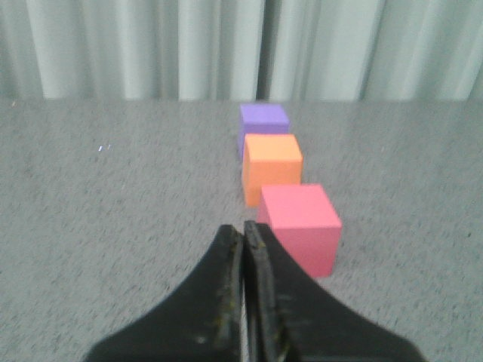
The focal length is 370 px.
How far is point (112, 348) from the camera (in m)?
0.054
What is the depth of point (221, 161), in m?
0.507
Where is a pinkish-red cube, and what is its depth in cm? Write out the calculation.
Location: (299, 213)
Opposite edges: (271, 185), (336, 252)
Span in pixels = √((336 − 271)² + (252 − 185)²) = 93 px
Real span ≈ 8.3 cm
Depth = focal length × real span / span in pixels = 370 × 8.3 / 93 = 33.0 cm
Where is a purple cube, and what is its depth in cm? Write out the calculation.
Location: (266, 118)
Opposite edges: (239, 131), (288, 131)
Span in pixels = 288 − 239 = 49 px
Real span ≈ 6.6 cm
Depth = focal length × real span / span in pixels = 370 × 6.6 / 49 = 49.8 cm
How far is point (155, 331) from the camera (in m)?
0.061
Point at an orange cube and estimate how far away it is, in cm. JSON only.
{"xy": [272, 156], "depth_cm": 40.5}
